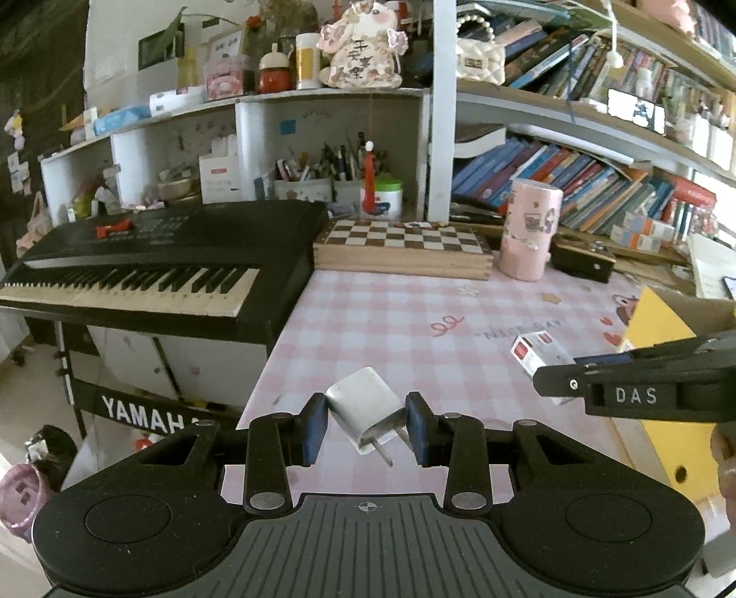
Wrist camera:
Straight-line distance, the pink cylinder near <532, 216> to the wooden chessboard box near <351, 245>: 29.5 cm.
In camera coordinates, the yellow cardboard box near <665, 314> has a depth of 25.6 cm.
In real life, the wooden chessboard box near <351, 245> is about 28.1 cm long.
